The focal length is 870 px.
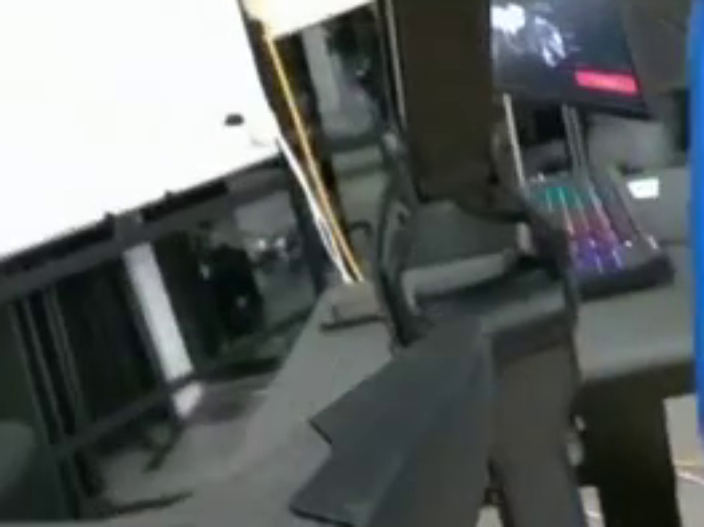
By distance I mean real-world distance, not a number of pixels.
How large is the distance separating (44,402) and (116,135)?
31.15 inches

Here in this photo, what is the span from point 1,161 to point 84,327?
1.949 feet

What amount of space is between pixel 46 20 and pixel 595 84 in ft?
6.977

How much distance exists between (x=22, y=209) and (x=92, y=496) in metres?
0.908

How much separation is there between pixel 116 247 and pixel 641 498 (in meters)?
2.303

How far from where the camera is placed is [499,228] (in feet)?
1.387

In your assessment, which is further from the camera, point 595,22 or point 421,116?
point 595,22

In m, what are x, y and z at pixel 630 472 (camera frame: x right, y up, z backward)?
(0.252, -0.191, -0.765)

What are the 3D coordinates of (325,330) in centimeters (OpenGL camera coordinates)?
(-2.8, -8.9, -122.4)

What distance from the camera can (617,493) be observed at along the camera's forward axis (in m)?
0.773

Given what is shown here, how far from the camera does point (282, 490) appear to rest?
0.067 meters

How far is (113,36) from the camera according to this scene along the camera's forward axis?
2.753 meters

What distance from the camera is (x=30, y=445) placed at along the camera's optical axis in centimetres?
196.5

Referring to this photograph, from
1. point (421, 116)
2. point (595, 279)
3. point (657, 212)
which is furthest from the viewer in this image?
point (657, 212)

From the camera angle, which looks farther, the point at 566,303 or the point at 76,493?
the point at 76,493

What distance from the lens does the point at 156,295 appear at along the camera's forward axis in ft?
10.587

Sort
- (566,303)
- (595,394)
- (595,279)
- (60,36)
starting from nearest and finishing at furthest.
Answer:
(566,303) → (595,394) → (595,279) → (60,36)

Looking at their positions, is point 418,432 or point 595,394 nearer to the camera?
point 418,432

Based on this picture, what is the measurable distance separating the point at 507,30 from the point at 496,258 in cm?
64.7

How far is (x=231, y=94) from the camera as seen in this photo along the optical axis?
299.8cm

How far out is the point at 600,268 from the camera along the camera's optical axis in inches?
33.76

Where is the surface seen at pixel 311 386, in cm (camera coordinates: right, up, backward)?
(-3.9, -14.3, -106.5)

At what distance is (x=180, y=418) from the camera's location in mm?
3378
